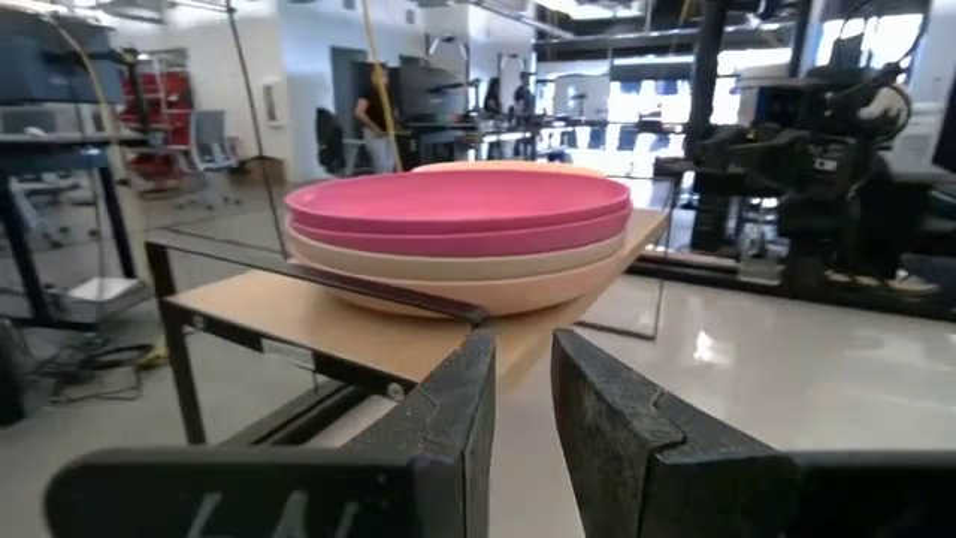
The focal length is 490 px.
The left/right gap between the gripper fingers and the pink plate located at [463, 201] measures 2.5 centimetres left.
The depth of the pink plate located at [463, 201] is 35.8 centimetres.
